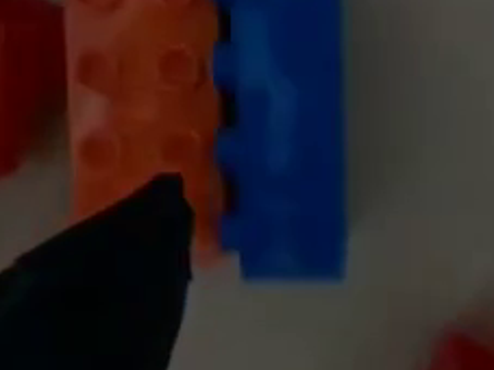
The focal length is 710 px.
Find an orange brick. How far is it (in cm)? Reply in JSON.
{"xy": [140, 90], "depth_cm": 13.0}
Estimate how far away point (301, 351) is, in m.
0.165
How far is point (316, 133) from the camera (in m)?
0.125
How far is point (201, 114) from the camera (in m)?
0.131
